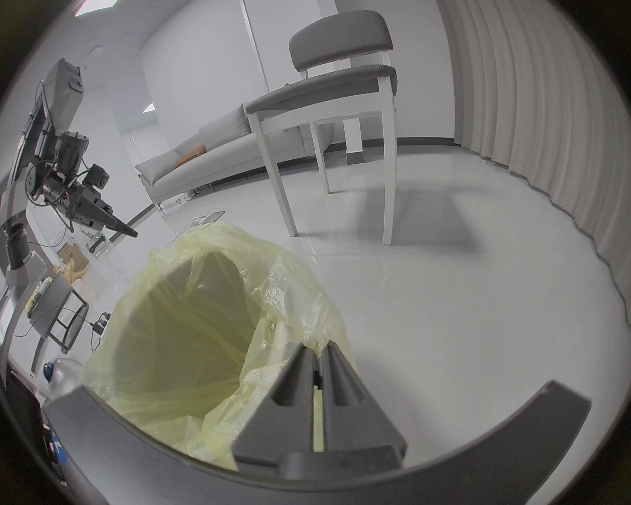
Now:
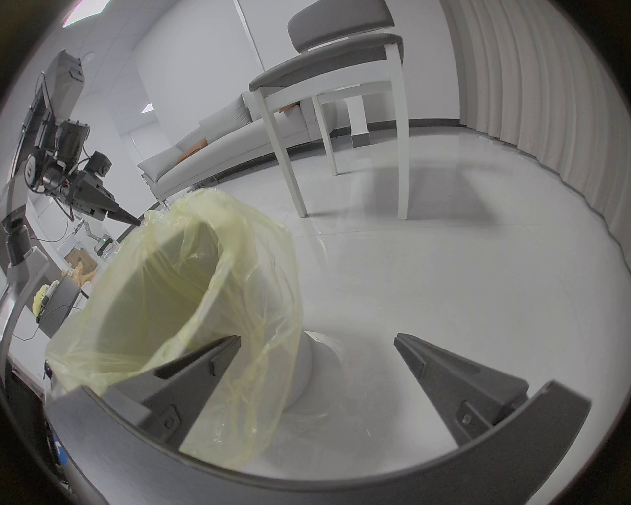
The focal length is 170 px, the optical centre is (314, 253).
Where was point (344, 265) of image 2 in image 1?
[329, 288]
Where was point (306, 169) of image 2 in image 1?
[300, 185]
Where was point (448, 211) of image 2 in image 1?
[433, 237]
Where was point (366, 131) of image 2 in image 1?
[360, 149]
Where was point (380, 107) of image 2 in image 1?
[376, 126]
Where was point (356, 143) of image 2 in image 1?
[350, 160]
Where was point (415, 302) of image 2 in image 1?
[393, 327]
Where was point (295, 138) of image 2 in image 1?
[291, 153]
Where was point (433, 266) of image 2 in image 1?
[413, 293]
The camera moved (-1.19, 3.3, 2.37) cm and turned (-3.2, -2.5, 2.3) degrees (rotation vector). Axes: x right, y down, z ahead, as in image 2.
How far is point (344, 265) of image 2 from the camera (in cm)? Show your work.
Same point in image 1: (329, 288)
Lens distortion: small
Corrected for the turn = (329, 288) rotated by (3.2, 2.5, -2.3) degrees = (338, 278)
Parallax in y = 278 - 265 = 13 px
Pixels from centre = 278 - 253 = 25 px
Depth = (focal length × move down - pixels from centre × move ahead) / parallax = (170 × 3.3 - 25 × 2.37) / 13 = (561 - 59.25) / 13 = 501.75 / 13 = 38.6 cm
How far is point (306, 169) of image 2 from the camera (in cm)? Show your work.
Same point in image 1: (300, 185)
Lens distortion: small
Corrected for the turn = (300, 185) rotated by (3.2, 2.5, -2.3) degrees = (304, 174)
Parallax in y = 174 - 169 = 5 px, too small to triangulate
Depth by eye ≈ 101.1 cm
